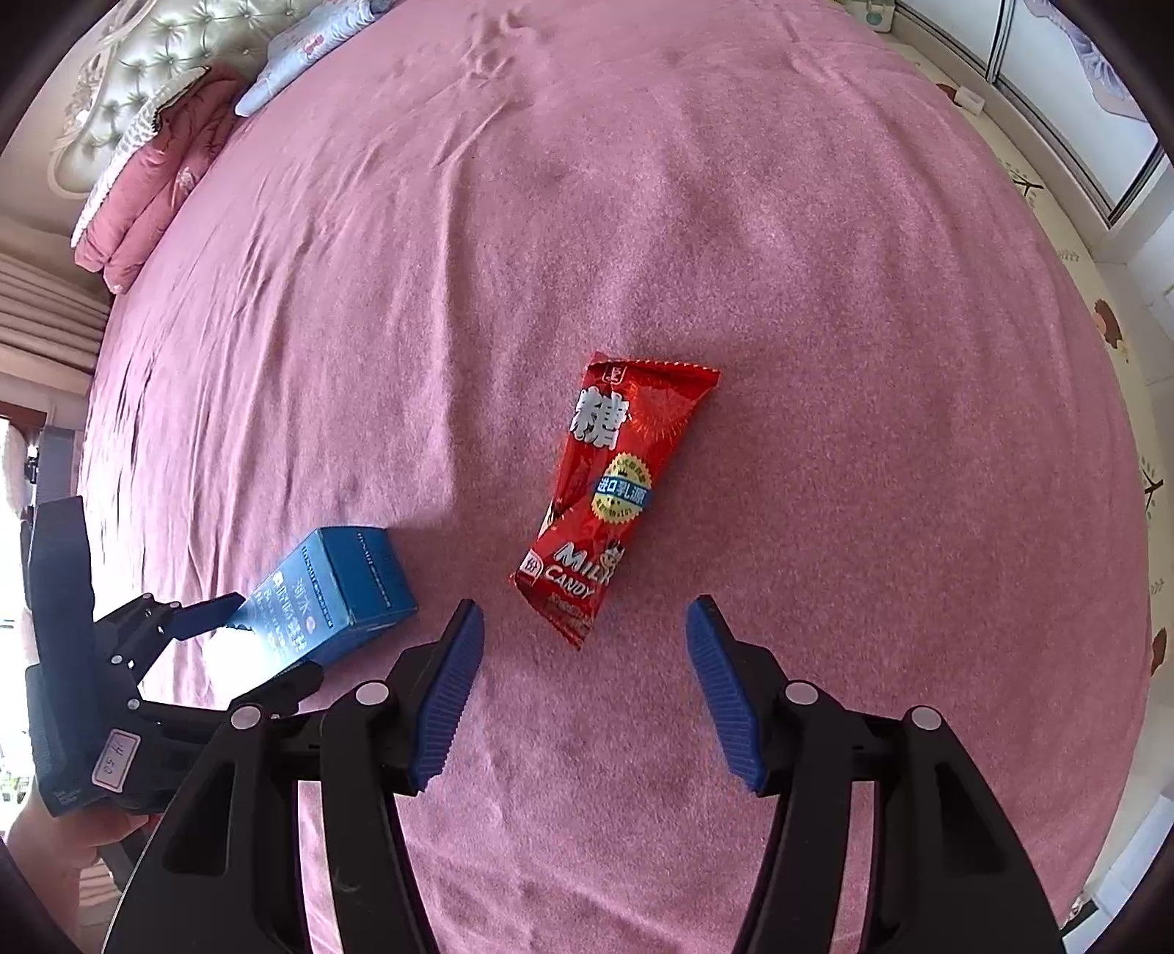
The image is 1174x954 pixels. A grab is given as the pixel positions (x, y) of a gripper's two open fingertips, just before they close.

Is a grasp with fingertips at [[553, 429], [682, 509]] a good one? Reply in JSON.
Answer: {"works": true}

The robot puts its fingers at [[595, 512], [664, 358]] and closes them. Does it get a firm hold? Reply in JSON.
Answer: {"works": false, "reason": "finger_hits_object"}

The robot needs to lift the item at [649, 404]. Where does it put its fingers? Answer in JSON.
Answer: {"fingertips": [[546, 456], [676, 522]]}

